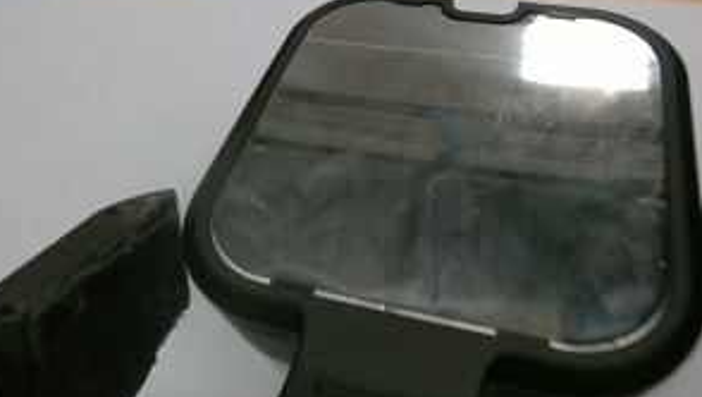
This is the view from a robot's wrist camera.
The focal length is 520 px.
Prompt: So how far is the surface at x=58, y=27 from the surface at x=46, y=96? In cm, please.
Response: 5.4 cm

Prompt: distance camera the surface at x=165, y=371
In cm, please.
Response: 16.1 cm

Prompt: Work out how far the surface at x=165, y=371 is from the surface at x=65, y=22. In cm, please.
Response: 20.8 cm

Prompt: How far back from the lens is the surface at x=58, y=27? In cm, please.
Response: 27.7 cm

